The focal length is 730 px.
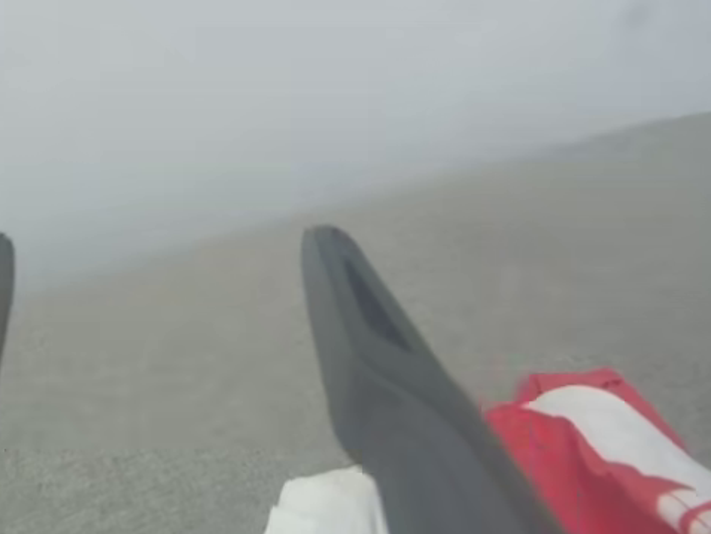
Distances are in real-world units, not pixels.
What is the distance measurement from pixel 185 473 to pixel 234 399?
0.157ft

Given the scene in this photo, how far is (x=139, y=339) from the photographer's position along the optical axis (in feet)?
1.24

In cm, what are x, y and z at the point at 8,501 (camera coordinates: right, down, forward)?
(-14.0, 9.7, 28.4)

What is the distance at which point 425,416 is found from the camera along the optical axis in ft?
0.25

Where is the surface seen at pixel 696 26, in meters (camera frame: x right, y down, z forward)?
(0.370, -0.267, 0.870)

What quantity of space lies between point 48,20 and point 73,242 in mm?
189

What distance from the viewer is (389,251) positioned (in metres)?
0.47

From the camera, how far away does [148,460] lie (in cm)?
31.0

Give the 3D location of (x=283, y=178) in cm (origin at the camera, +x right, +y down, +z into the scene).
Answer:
(-6.5, -8.1, 67.1)

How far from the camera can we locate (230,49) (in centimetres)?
57.6

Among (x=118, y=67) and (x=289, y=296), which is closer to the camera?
(x=289, y=296)

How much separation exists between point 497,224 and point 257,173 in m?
0.24

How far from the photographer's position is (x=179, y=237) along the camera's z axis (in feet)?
2.09

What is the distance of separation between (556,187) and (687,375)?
0.20 meters

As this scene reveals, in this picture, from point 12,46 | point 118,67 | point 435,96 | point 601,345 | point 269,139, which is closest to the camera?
point 601,345

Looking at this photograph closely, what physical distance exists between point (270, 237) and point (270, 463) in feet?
0.63

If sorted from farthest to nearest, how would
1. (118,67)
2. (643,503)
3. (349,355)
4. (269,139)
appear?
(269,139), (118,67), (643,503), (349,355)

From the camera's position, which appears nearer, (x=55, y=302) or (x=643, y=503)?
(x=643, y=503)

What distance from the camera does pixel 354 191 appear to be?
721mm

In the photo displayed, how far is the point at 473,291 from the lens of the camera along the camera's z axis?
0.43m

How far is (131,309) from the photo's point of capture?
1.316 feet

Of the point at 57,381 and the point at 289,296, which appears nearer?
the point at 57,381

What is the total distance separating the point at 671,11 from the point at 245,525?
0.76m
